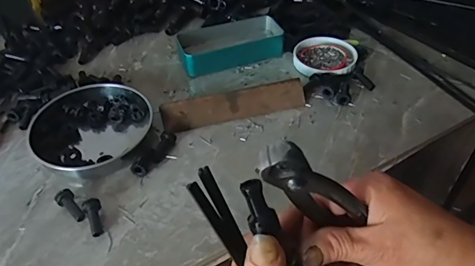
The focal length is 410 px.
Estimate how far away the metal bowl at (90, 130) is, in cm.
48.6
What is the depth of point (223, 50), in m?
0.59
